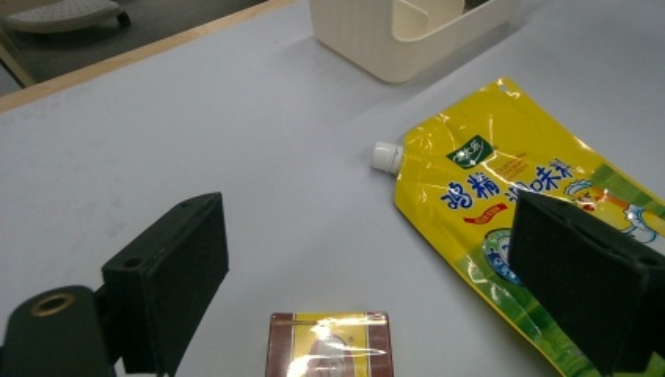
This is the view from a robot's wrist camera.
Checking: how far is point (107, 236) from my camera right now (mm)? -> Estimated at 222 mm.
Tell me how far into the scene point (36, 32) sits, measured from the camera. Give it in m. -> That's 1.397 m.
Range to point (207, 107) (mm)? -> Its depth is about 300 mm.
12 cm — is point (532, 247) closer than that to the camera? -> yes
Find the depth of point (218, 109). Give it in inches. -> Around 11.8 in.
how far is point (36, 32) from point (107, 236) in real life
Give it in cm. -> Just about 173.1 cm.
